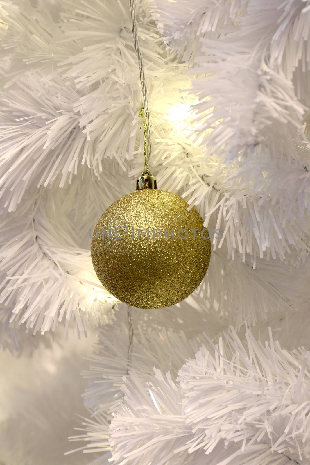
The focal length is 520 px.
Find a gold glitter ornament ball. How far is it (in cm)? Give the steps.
Location: (150, 248)
Edges: (144, 176), (158, 308)
Apparent size = √((158 − 144)² + (308 − 176)²) = 133 px
True size ≈ 6.6 cm
Depth = focal length × true size / apparent size = 520 × 6.6 / 133 = 25.8 cm
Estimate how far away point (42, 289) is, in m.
0.297
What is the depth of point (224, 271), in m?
0.308
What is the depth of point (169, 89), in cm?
28.0
